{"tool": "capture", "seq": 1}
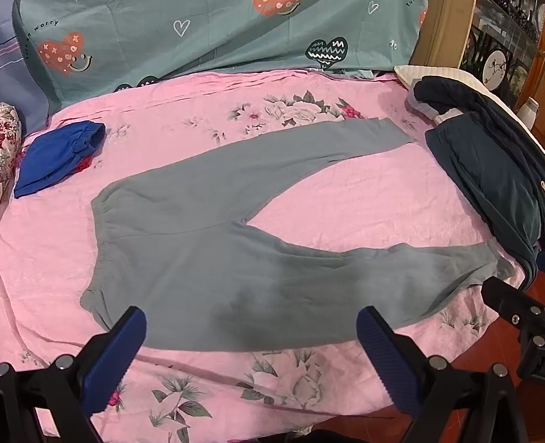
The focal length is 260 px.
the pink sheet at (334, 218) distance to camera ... 16 in
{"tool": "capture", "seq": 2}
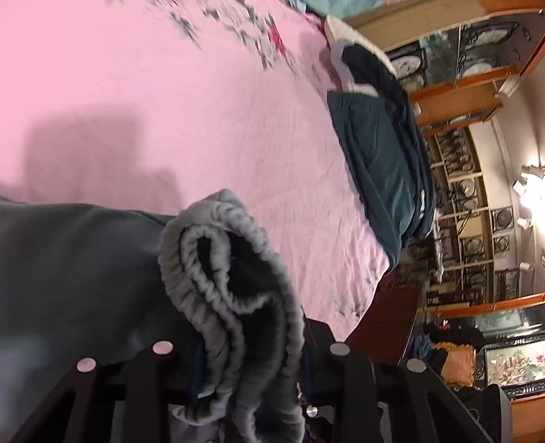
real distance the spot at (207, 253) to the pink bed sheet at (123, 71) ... 8 in
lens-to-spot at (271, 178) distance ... 13 in
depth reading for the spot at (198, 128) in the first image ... 20 in
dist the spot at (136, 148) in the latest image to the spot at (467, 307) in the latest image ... 96 in
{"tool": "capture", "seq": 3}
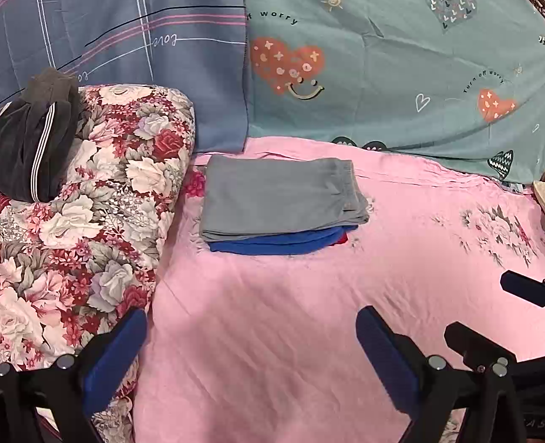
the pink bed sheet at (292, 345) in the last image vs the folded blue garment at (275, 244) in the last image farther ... the folded blue garment
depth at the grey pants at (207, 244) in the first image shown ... 14 in
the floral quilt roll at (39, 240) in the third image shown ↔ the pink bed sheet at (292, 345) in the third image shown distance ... 14 in
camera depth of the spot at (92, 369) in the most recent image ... 2 in
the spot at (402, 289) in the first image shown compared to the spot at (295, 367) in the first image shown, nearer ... the spot at (295, 367) in the first image shown
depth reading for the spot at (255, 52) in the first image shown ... 24 in
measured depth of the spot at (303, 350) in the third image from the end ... 11 in
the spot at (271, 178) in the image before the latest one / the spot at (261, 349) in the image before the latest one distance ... 10 in
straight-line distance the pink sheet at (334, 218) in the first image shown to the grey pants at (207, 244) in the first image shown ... 8 in
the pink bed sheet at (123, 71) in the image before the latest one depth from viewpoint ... 7 in
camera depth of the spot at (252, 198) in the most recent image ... 16 in
